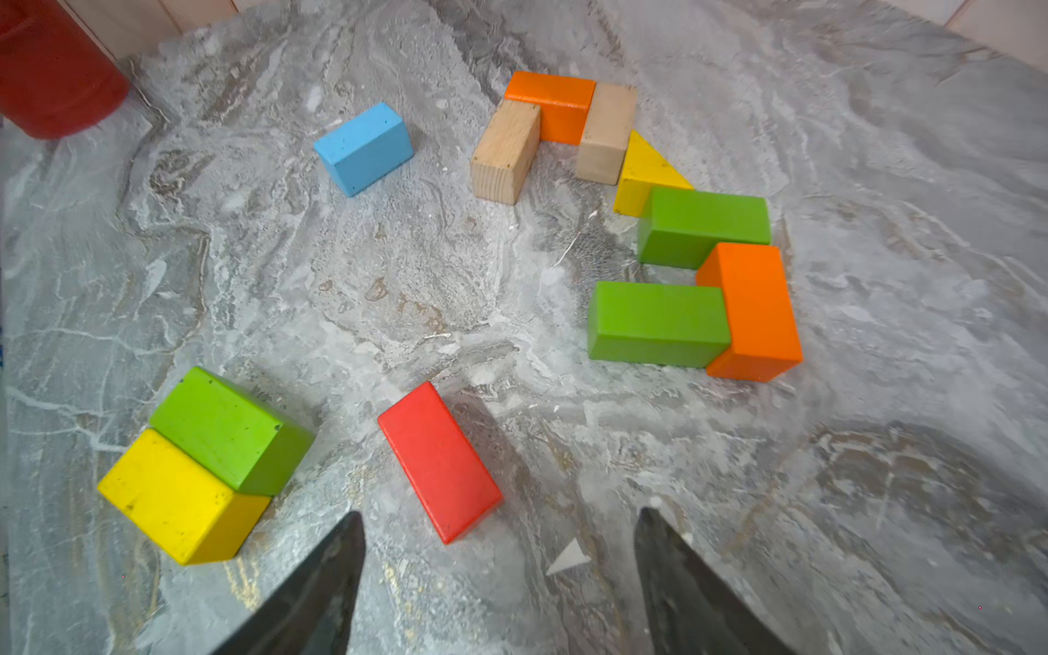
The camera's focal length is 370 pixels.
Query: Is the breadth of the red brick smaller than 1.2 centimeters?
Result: No
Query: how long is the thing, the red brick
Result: 5.8 centimeters
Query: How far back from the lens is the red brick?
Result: 15.3 centimeters
